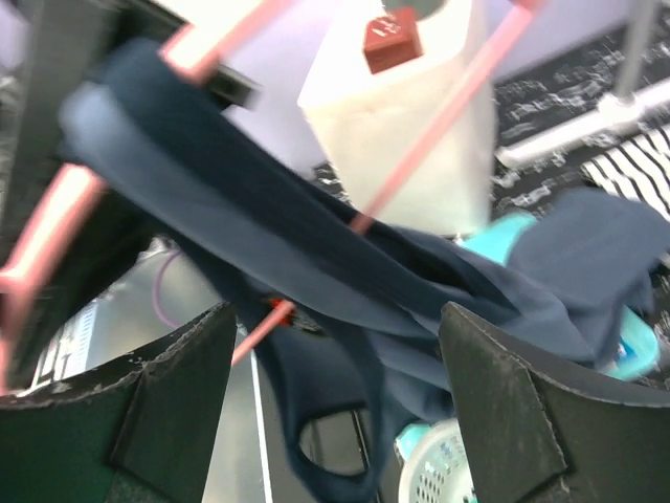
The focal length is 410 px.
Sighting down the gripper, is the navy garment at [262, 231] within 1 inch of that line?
No.
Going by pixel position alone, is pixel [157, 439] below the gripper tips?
Yes.
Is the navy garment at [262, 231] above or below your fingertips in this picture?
Above.
